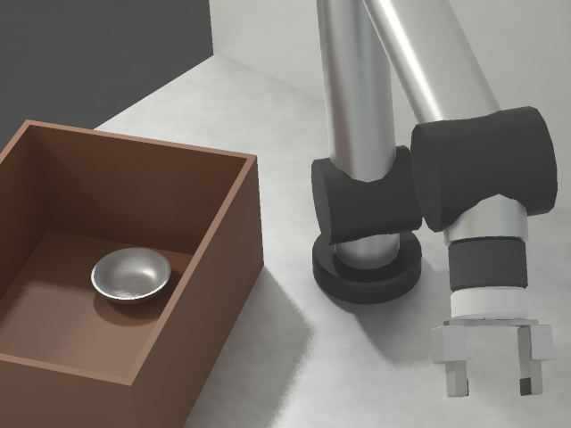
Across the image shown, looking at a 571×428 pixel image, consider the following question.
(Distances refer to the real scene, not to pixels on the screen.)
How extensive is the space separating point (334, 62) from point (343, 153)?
4.36 inches

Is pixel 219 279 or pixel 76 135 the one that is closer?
pixel 219 279

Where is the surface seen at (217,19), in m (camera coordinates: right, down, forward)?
(-0.101, -0.287, 2.328)

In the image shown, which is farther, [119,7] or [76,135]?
[119,7]

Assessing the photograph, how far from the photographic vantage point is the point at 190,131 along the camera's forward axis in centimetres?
220.7

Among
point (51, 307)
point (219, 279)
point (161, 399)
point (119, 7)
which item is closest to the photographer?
point (161, 399)

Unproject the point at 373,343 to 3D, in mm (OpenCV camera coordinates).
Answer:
(103, 152, 1853)

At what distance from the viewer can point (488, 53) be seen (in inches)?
78.12

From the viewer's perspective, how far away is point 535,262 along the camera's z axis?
1.956 m

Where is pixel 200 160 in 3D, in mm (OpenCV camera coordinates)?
(-102, -65, 1889)

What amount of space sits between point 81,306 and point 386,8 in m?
0.591

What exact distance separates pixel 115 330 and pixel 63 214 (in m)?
0.206

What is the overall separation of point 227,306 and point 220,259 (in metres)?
0.077

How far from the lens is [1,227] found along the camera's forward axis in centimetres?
190.7

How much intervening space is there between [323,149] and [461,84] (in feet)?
2.223

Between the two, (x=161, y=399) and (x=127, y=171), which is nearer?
(x=161, y=399)

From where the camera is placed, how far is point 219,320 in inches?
71.91

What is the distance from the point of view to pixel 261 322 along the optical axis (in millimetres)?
1891

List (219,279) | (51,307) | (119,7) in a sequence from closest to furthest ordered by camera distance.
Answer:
(219,279), (51,307), (119,7)

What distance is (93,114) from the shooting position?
11.170 feet

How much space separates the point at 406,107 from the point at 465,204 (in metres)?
0.713

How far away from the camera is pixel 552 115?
6.438ft

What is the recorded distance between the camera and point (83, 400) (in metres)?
1.610
